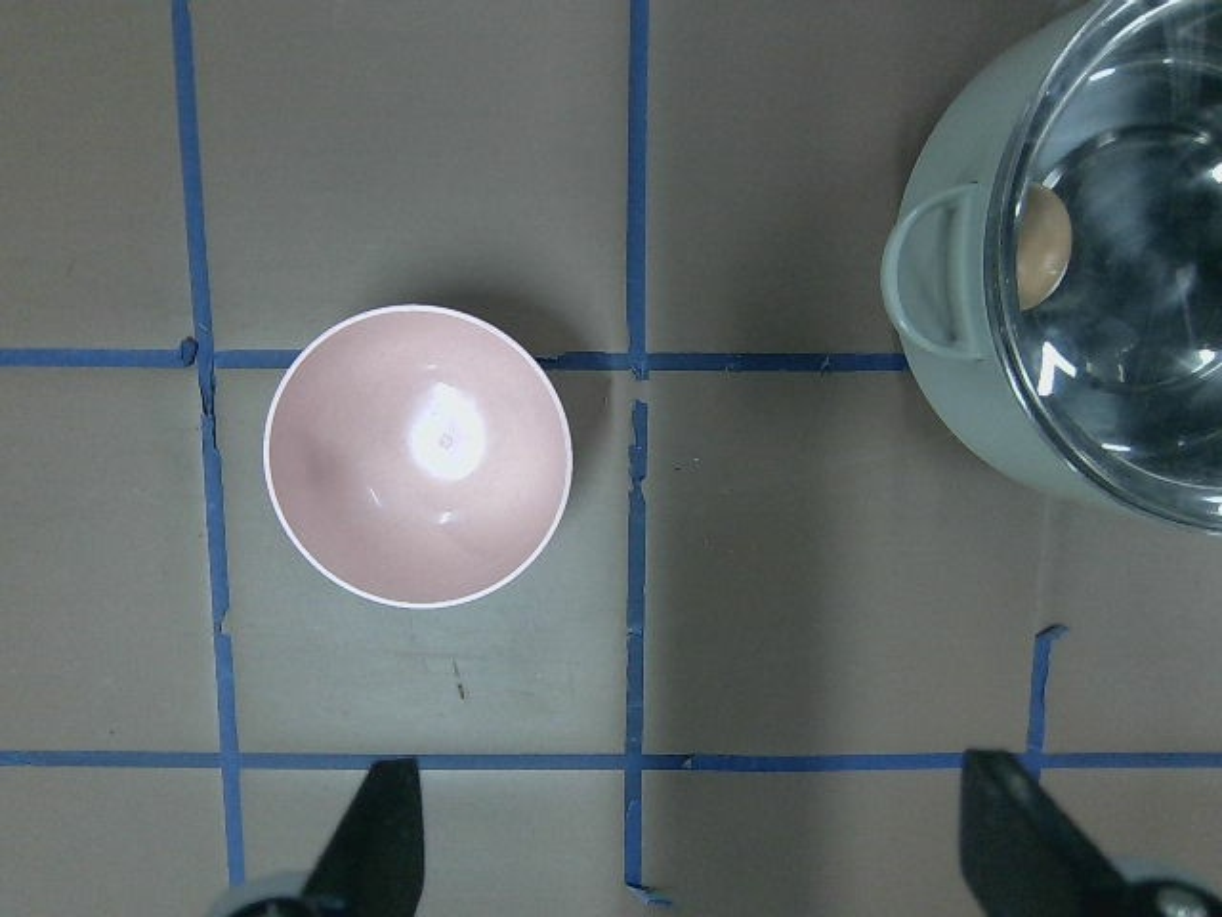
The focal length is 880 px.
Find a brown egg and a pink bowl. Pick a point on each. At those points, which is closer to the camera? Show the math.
Brown egg: pixel (1045, 234), depth ≈ 40.7 cm
Pink bowl: pixel (417, 447), depth ≈ 48.9 cm
Depths: 40.7 < 48.9
Answer: brown egg
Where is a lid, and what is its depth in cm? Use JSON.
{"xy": [1104, 211], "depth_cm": 44.5}
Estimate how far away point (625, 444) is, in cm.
49.5
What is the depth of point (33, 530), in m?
0.500
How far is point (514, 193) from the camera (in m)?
0.473
